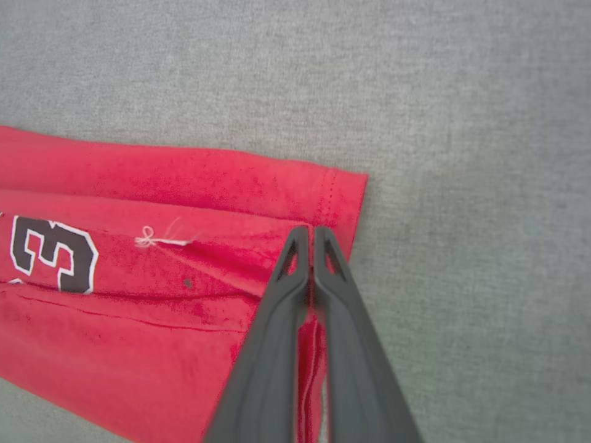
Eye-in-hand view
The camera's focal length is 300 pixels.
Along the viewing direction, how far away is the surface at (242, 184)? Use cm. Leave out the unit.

15.1

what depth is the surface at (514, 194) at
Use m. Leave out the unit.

0.120

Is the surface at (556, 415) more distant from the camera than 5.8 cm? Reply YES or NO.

YES

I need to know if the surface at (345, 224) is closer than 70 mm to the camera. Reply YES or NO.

NO

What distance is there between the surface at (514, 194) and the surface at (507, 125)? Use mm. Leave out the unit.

30

